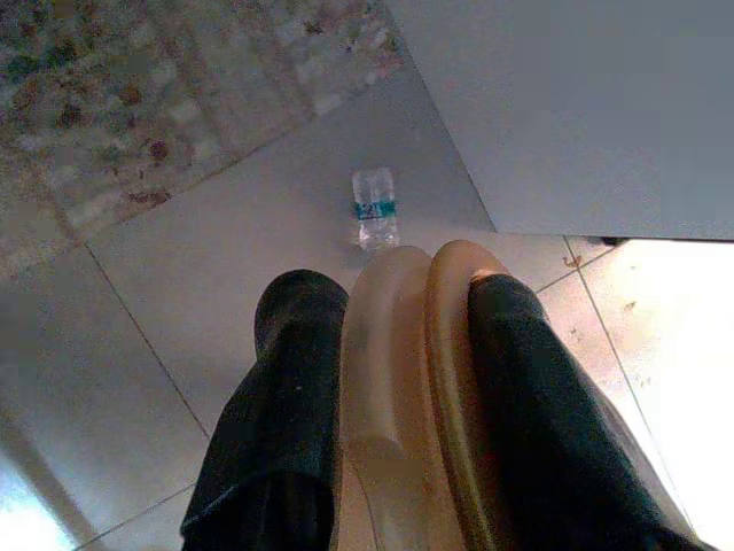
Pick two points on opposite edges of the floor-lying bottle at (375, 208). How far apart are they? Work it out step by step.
Actual size ≈ 5.8 cm
Edges: (353, 211), (396, 207)
Size in pixels = √((396 − 353)² + (211 − 207)²) = 43 px
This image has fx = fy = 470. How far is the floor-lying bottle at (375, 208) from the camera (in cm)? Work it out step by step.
Distance = focal length × actual size ÷ size in pixels = 470 × 5.8 ÷ 43 = 63.4 cm
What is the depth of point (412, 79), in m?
0.65
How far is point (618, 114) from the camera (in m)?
0.33
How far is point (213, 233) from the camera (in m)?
0.64
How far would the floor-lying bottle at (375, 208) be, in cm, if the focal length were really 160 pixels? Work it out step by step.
Distance = focal length × actual size ÷ size in pixels = 160 × 5.8 ÷ 43 = 21.6 cm
